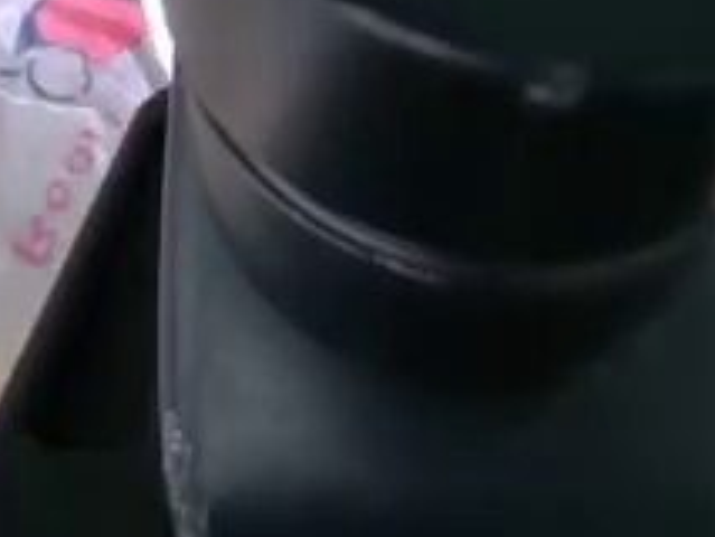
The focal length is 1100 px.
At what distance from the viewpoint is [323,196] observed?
5.6 centimetres

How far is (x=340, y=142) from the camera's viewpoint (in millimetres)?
50

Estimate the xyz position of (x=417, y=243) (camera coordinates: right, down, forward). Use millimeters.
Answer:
(3, -1, 56)

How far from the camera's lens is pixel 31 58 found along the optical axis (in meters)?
0.384

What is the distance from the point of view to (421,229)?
2.15 inches

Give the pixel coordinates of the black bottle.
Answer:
(562,75)

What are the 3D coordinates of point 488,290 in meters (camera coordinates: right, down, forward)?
(0.007, 0.001, 0.059)

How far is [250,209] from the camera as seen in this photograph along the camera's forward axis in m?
0.063

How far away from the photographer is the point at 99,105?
373mm

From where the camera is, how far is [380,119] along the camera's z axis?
4.7 cm

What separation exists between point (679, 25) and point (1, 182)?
0.360 meters

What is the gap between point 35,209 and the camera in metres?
0.371
